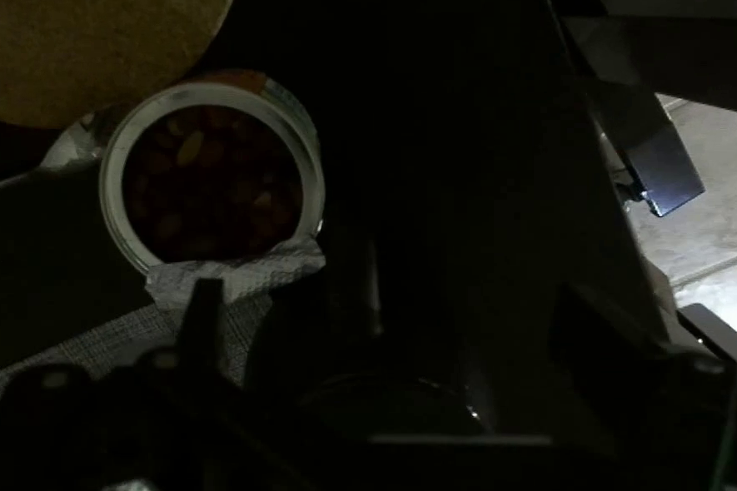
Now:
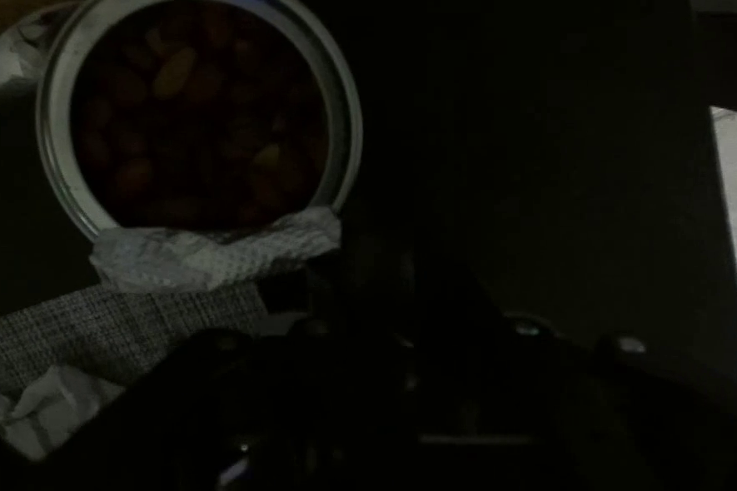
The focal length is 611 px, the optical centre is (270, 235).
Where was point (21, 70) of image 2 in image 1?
[76, 154]
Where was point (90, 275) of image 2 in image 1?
[145, 299]
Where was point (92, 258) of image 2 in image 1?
[147, 287]
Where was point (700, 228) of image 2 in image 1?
[601, 219]
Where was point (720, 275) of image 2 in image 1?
[623, 254]
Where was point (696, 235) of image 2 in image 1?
[599, 225]
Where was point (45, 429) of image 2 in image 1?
hidden
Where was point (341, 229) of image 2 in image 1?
[317, 249]
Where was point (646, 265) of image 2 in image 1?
[565, 251]
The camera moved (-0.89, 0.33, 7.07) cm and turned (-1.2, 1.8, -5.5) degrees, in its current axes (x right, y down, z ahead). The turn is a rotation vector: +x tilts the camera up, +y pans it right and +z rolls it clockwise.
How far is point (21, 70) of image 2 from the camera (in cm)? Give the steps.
Same point in image 1: (76, 154)
Lens distortion: small
With the camera's turn undone = (76, 154) rotated by (1.2, -1.8, 5.5) degrees = (63, 121)
Parallax in y = 121 - 70 = 51 px
Pixels from centre = 121 - 235 = -114 px
Depth = (focal length × move down - pixels from centre × move ahead) / parallax = (611 × 0.33 - (-114) × 7.07) / 51 = (201.63 - (-805.98)) / 51 = 1007.61 / 51 = 19.8 cm
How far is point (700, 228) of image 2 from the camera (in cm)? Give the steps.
Same point in image 1: (601, 219)
Lens distortion: small
With the camera's turn undone = (601, 219) rotated by (1.2, -1.8, 5.5) degrees = (577, 237)
Parallax in x = 577 - 700 = -123 px
Pixels from centre = 577 - 270 = 307 px
Depth = (focal length × move right - pixels from centre × move ahead) / parallax = (611 × (-0.89) - 307 × 7.07) / (-123) = (-543.79 - 2170.49) / (-123) = -2714.28 / (-123) = 22.1 cm
